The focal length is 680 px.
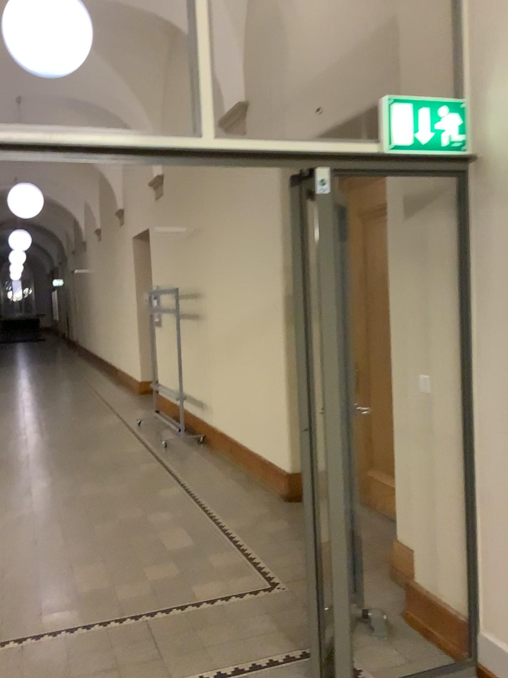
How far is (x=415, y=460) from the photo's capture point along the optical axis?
10.4 feet

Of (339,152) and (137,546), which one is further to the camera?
(137,546)

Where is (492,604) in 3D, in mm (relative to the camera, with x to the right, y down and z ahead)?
(973, 1080, 2749)

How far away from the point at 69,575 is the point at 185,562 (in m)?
0.69

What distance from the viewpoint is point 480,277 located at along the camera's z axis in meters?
2.67

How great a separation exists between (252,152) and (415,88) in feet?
3.32

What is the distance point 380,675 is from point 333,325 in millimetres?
1485

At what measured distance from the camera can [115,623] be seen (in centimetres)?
345

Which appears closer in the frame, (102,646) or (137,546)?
(102,646)

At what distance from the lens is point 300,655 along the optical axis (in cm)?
307

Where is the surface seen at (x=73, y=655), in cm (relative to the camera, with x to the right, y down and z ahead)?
(-84, 147, 316)

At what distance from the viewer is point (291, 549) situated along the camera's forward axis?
4282mm

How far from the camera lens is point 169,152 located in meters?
2.36

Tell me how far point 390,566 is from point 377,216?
1884 millimetres

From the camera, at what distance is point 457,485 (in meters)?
2.89

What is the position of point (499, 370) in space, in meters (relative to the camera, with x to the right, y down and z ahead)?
(0.94, 0.12, 2.60)

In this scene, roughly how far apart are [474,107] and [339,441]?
1386 millimetres

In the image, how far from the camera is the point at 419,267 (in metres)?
3.05

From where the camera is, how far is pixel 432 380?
3.01 meters

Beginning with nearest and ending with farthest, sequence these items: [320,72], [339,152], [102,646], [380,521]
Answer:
[339,152]
[380,521]
[102,646]
[320,72]

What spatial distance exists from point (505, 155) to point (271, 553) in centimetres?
281

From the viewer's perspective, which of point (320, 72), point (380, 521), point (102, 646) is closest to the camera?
point (380, 521)
